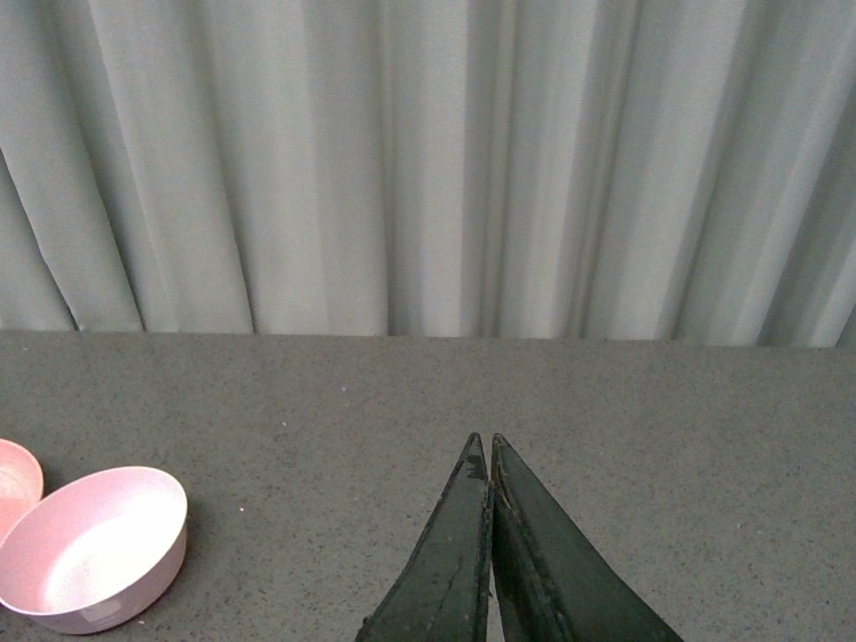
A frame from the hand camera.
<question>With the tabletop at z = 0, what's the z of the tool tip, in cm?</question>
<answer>29.2 cm</answer>
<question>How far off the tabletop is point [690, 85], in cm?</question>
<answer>30.2 cm</answer>
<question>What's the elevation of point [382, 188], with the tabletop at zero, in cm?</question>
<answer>18.7 cm</answer>
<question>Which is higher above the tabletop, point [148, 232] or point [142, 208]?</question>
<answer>point [142, 208]</answer>
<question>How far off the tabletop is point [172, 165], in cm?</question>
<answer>22.1 cm</answer>
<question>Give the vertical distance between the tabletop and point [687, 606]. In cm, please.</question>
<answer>0.0 cm</answer>
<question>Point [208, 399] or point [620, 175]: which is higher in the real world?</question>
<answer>point [620, 175]</answer>
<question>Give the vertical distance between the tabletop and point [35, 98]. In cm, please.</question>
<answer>28.7 cm</answer>
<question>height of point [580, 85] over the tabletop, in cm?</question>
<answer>30.1 cm</answer>
